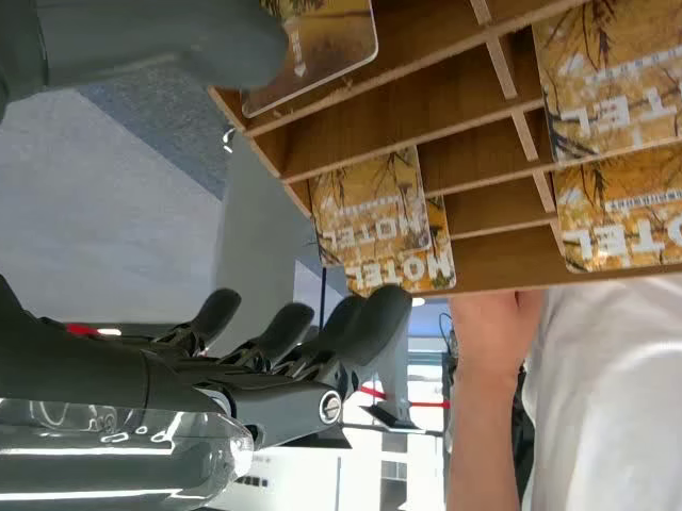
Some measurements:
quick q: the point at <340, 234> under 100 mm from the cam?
No

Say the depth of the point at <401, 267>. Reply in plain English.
221 mm from the camera.

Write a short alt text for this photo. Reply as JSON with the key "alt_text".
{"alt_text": "An upside-down view of a robot hand near a wooden rack holding printed cards, with a person standing beside it"}

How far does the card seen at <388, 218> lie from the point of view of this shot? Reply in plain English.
I'd say 203 mm.

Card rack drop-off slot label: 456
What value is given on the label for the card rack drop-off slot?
The label for the card rack drop-off slot gives the value 456.

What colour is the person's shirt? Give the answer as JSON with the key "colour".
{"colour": "white"}

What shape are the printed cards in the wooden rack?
Rectangular with rounded corners

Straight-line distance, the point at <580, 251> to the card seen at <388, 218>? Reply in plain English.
It's about 76 mm.

